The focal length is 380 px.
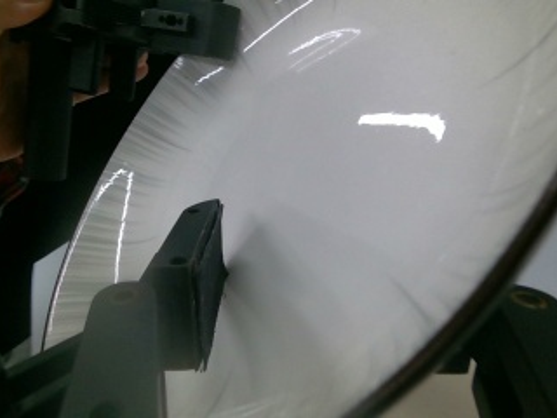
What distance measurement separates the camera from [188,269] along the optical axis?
0.08 m

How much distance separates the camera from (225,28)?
0.571ft

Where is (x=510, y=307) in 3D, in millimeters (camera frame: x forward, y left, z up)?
(66, -40, -17)

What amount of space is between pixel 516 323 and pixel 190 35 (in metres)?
0.17

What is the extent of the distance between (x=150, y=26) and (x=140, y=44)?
0.067 feet

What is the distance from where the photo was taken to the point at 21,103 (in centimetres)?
21.8

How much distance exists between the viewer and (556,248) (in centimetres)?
22.2

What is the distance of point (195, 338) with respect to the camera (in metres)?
0.08

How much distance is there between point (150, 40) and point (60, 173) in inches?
3.89

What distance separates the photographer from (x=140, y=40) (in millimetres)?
185

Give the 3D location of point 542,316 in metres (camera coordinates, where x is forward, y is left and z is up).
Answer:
(0.065, -0.045, -0.018)

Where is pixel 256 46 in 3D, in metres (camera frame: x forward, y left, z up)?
(0.185, 0.011, 0.080)

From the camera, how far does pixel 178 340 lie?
81 mm

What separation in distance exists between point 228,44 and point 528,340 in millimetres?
167

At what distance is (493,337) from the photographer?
0.07m

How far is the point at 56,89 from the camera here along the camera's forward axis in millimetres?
204
